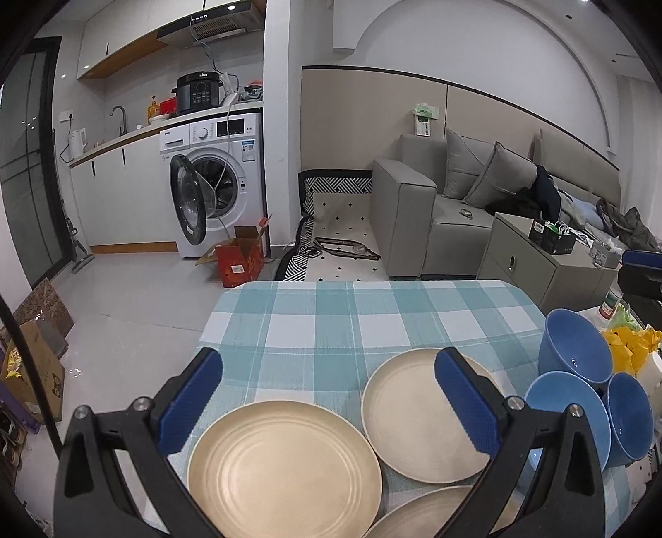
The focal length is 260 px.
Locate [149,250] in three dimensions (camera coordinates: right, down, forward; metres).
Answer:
(-1.356, -0.189, 1.565)

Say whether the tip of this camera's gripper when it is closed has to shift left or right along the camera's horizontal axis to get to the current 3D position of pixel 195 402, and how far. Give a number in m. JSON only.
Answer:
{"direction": "left", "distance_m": 0.051}

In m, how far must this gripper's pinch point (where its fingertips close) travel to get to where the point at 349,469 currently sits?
0.191

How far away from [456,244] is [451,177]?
577mm

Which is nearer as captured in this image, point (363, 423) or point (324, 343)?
point (363, 423)

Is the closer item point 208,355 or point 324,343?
point 208,355

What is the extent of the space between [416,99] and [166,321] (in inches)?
80.84

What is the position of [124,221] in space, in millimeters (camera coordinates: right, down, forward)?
(-1545, -407, 1422)

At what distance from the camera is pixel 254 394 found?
299mm

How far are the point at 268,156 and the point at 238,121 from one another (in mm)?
249

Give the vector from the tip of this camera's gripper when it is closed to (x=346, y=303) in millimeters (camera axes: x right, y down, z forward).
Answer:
(31, 18, 333)

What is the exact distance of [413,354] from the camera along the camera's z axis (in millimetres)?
332

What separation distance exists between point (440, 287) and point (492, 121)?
182.7 cm

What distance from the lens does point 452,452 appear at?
0.727 ft

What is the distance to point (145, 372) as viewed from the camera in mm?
769

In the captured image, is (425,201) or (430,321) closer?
(430,321)

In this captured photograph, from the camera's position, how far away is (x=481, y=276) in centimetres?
101.5

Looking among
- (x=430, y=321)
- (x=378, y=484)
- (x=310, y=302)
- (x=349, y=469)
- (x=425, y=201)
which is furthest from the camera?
(x=425, y=201)

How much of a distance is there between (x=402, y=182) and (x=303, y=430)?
40.68 inches

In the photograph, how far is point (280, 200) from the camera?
4.348 ft

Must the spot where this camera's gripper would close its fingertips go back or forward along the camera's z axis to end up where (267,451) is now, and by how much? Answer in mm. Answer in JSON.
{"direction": "forward", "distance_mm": 96}

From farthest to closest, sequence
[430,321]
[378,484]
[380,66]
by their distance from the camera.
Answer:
[380,66], [430,321], [378,484]

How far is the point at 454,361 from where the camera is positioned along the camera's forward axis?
9.4 centimetres

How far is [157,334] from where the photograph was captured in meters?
0.946

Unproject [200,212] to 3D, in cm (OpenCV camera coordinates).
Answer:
(-56.1, -27.1, 98.4)

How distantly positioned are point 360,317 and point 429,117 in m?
1.645
